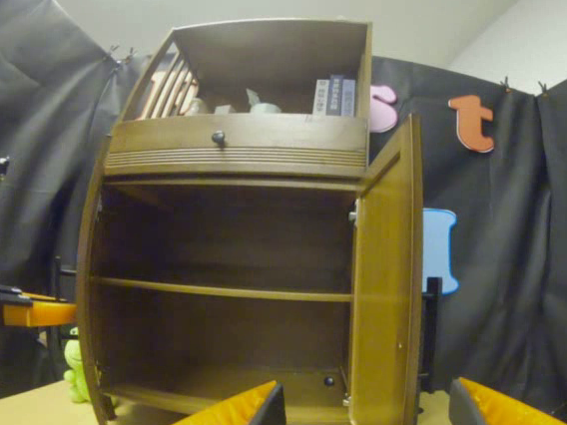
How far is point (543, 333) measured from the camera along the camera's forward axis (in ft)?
2.493

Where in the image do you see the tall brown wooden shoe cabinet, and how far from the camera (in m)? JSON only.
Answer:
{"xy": [235, 148], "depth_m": 0.632}

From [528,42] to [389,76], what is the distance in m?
1.036

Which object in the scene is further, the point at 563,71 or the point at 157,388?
the point at 563,71

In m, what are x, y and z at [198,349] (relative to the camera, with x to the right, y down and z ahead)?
(-0.277, 0.442, 0.857)

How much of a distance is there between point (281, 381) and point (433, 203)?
2.646 feet

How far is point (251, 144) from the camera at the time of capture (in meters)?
0.631

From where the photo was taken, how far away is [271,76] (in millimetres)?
1086

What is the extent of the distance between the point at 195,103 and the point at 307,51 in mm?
397

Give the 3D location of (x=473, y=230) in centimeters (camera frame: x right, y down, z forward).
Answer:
(64.3, 5.8, 95.3)

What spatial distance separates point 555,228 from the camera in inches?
32.57

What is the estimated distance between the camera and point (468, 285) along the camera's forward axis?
2.945 ft

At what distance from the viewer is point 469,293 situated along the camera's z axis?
88.8cm

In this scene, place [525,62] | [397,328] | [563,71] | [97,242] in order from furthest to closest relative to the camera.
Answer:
[525,62] > [563,71] > [97,242] > [397,328]

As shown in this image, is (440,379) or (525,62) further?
(525,62)

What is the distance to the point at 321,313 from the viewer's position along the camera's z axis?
89.2 cm

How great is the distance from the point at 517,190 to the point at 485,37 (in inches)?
64.89

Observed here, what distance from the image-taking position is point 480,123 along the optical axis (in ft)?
3.427
